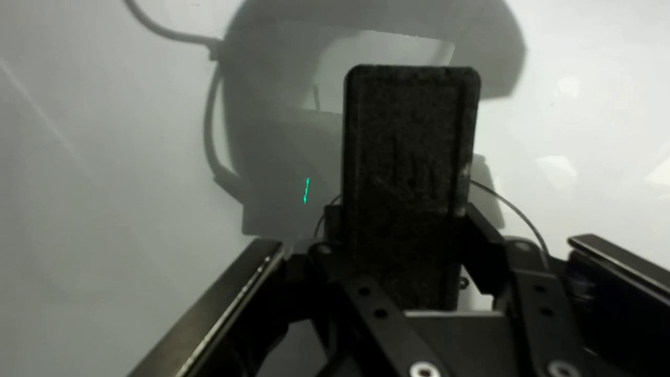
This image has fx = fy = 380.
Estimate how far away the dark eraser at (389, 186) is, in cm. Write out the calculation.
True size ≈ 5.2 cm
Edges: (341, 185), (468, 189)
Apparent size = √((468 - 341)² + (189 - 185)²) = 127 px
Depth = focal length · true size / apparent size = 380 · 5.2 / 127 = 15.6 cm
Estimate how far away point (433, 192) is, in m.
0.157
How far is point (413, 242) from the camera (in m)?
0.158
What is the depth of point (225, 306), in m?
0.095
